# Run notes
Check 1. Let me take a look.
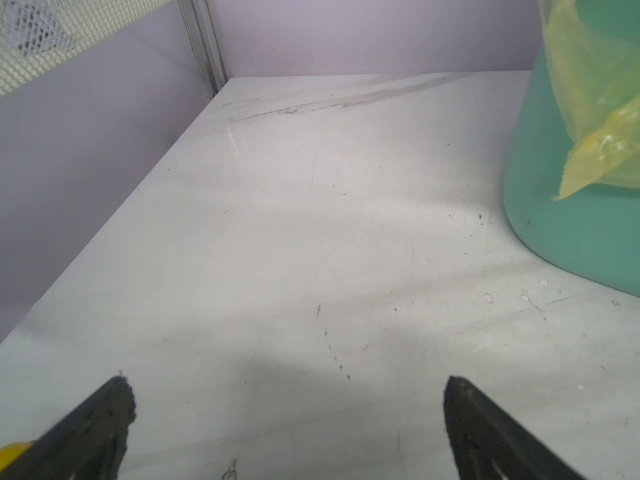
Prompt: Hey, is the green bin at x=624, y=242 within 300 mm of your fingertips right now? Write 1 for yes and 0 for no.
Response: 1

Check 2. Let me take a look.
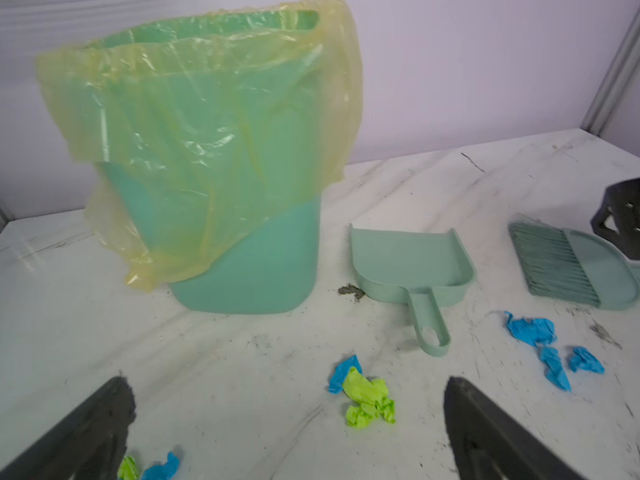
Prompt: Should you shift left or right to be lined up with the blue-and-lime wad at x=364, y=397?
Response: Right!

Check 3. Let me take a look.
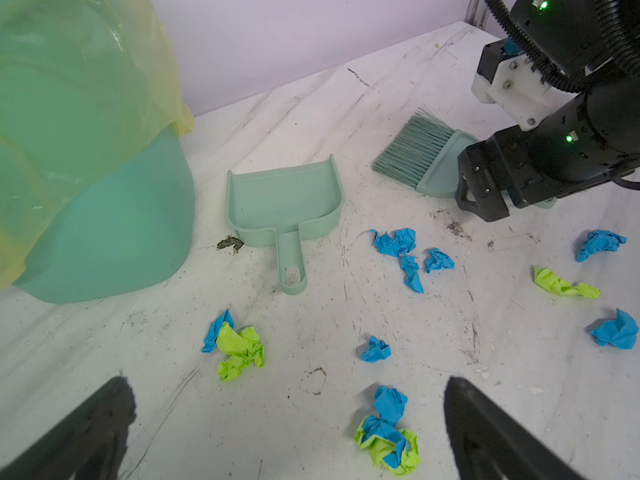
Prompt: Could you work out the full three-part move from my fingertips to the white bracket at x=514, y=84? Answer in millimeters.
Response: 211 mm to the right, 61 mm up and 247 mm forward to get there.

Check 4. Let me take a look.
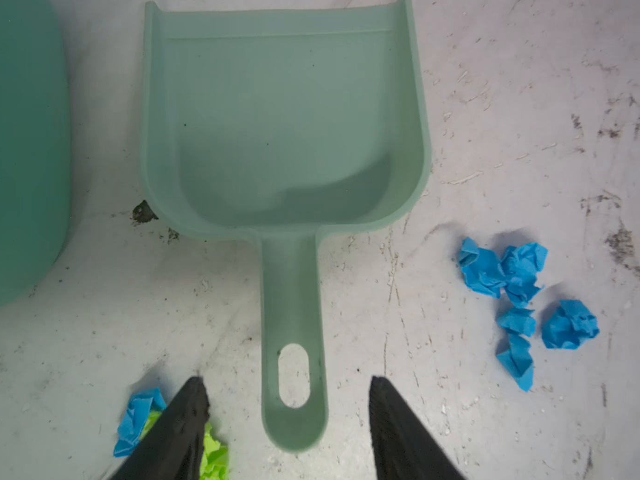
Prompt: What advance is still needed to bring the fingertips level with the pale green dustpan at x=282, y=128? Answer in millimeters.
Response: Estimated 119 mm.

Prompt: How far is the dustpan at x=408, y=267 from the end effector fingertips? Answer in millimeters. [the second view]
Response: 346 mm, roughly.

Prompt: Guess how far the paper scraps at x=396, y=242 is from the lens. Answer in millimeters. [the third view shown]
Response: Somewhere near 332 mm.

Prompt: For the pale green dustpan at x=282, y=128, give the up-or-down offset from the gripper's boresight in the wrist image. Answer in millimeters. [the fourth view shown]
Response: About 50 mm up.

